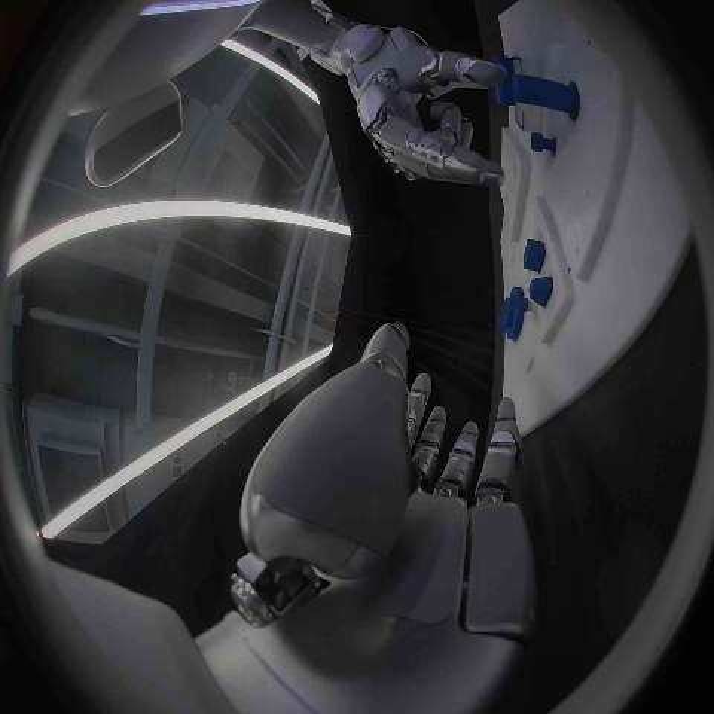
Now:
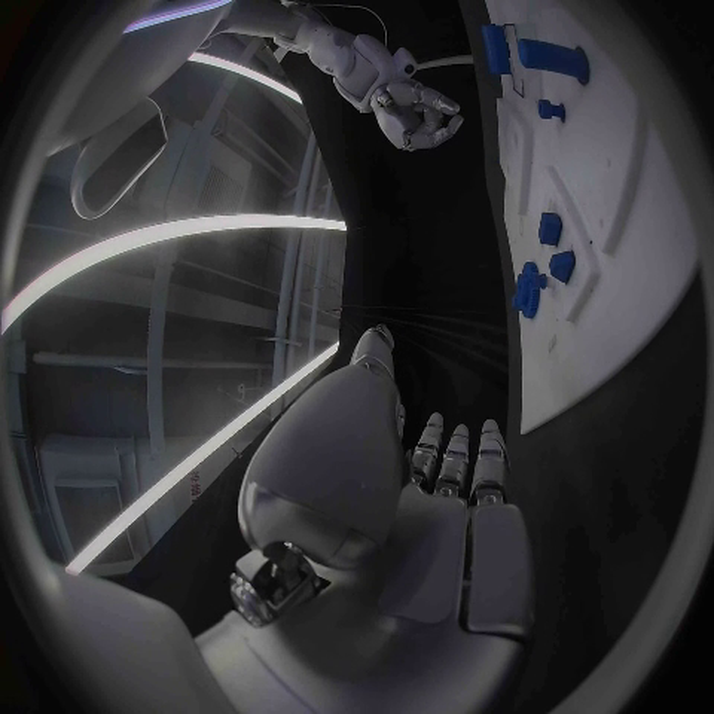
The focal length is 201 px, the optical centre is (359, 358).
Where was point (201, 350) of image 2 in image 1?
[196, 332]
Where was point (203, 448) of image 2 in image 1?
[188, 430]
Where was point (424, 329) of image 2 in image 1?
[417, 343]
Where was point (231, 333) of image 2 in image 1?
[227, 320]
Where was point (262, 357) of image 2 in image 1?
[255, 349]
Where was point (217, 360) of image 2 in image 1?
[211, 345]
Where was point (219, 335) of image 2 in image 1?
[215, 320]
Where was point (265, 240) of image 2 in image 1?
[270, 233]
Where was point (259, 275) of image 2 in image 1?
[260, 267]
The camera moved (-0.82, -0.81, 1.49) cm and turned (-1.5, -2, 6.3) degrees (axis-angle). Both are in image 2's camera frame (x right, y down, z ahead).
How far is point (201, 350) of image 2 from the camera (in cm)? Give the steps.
Same point in image 1: (196, 332)
Lens distortion: too large to triangulate
Depth ~ 171.8 cm
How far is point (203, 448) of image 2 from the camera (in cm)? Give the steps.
Same point in image 1: (188, 430)
Lens distortion: too large to triangulate
Depth ~ 118.5 cm
